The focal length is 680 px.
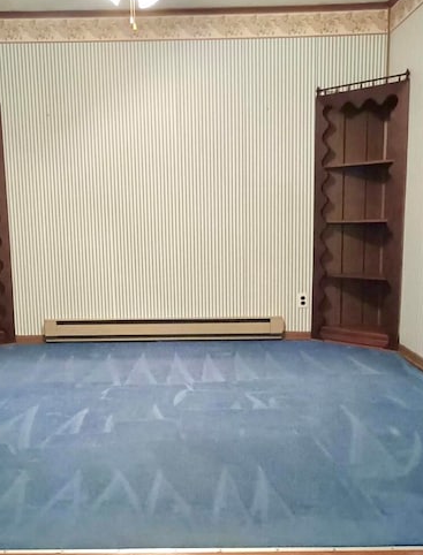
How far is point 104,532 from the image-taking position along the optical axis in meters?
2.05

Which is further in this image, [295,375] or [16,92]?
[16,92]

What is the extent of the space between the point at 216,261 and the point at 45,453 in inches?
117

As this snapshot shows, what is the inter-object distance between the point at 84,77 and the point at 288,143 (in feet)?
5.44

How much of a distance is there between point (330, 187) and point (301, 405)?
2.43 metres

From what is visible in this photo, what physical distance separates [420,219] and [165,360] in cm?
195

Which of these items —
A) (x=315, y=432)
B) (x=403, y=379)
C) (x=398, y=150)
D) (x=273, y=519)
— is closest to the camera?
(x=273, y=519)

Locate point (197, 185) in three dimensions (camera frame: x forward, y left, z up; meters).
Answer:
(5.51, 0.11, 0.72)

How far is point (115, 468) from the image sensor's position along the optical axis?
2610 millimetres

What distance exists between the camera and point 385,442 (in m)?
2.92

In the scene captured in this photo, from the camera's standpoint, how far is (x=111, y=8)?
533cm

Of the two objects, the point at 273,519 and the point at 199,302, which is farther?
the point at 199,302

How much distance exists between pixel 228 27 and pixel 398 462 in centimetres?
385

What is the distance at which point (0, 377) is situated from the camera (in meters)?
4.24

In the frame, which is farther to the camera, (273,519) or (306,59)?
(306,59)

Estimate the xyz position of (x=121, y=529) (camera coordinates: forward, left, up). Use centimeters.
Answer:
(207, 28, -80)

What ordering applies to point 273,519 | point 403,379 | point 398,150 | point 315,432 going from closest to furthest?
point 273,519
point 315,432
point 403,379
point 398,150

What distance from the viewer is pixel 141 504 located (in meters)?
2.26

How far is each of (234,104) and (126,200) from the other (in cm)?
112

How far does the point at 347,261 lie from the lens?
549 centimetres

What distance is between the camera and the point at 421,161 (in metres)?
4.64

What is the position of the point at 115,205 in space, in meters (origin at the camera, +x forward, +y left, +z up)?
(5.49, 0.77, 0.57)

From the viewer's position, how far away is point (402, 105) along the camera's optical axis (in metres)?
4.95
